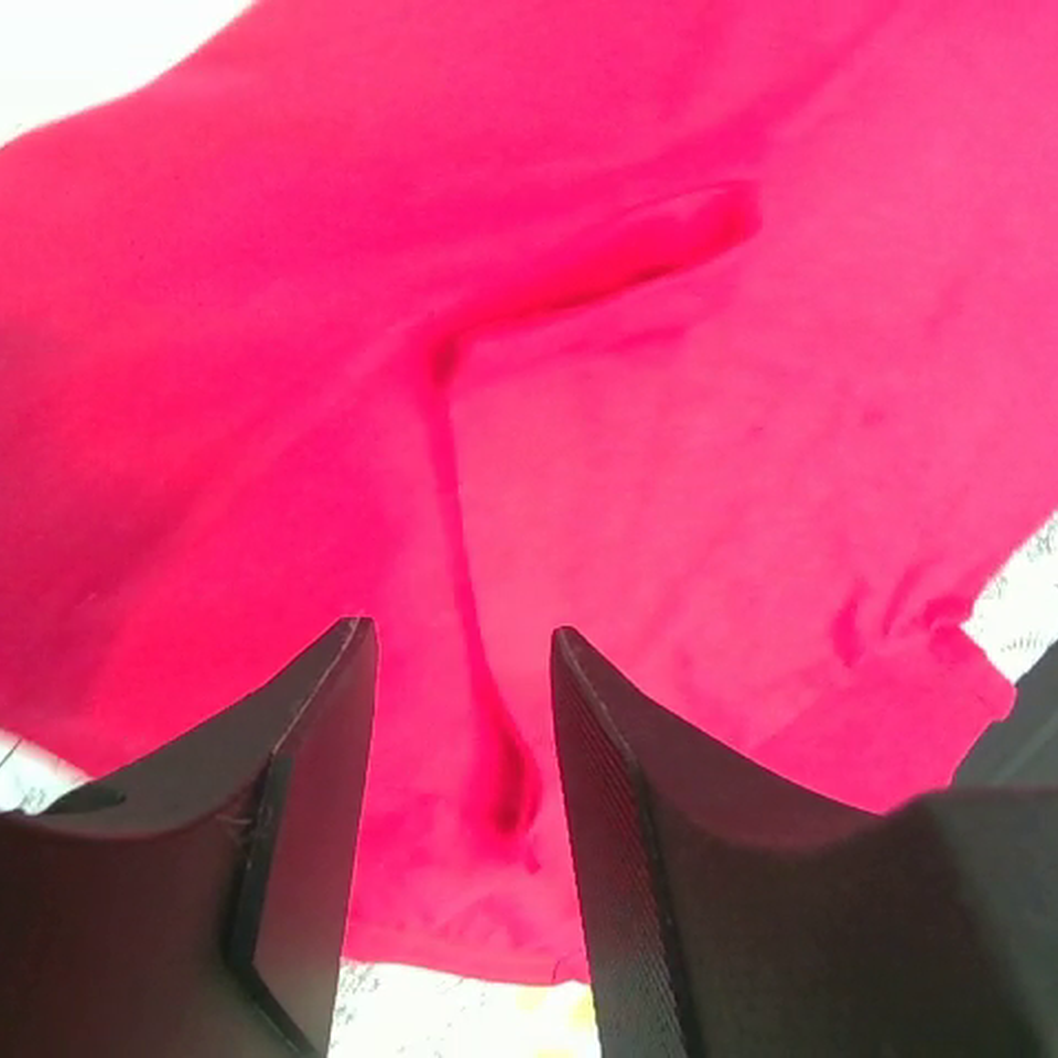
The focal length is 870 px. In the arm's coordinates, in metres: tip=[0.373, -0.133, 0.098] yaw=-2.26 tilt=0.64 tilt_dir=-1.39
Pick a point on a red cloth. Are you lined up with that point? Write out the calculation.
Red cloth: pixel (693, 331)
Where the gripper would land, going straight down: (320, 493)
Offset right in the image ≈ 0.110 m
Offset up in the image ≈ 0.033 m
Image right, in the arm's axes = (cos(yaw), sin(yaw)) = (cos(-2.26), sin(-2.26)) = (-0.636, -0.772)
Image up, in the arm's axes = (-sin(yaw), cos(yaw)) = (0.772, -0.636)
Move = offset right * image right + offset up * image up = 0.110 * (-0.636, -0.772) + 0.033 * (0.772, -0.636) = (-0.044, -0.106) m
New position = tip + move = (0.373, -0.133) + (-0.044, -0.106) = (0.329, -0.239) m
Length of the move = sqrt((-0.044)^2 + (-0.106)^2) = 0.115 m
Lined up (within 0.02 m)? 0.115 >= 0.02, so no
